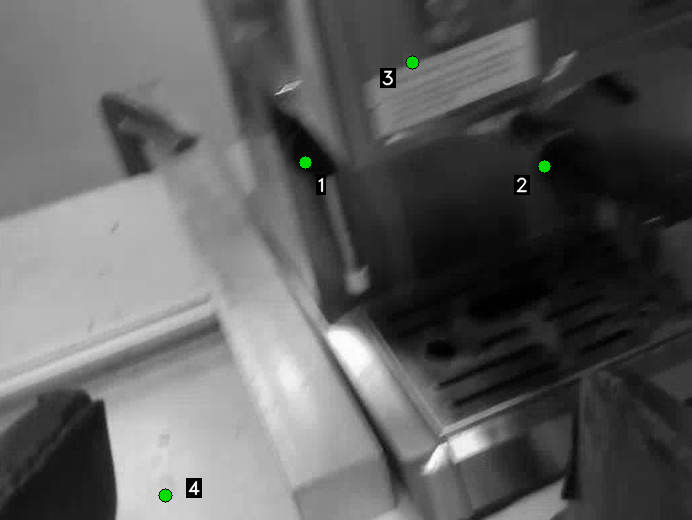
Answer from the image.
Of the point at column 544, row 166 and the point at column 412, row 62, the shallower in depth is the point at column 412, row 62.
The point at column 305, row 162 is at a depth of 42.6 cm.
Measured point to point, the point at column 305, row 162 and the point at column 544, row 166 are 12.7 cm apart.
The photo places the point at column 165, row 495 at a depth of 48.7 cm.
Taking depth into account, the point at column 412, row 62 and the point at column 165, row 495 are 31.3 cm apart.
